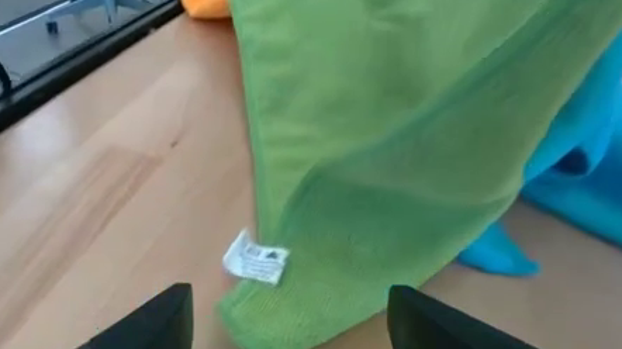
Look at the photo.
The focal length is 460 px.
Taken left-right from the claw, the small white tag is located 0.013 metres left.
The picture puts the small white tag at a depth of 0.188 metres.
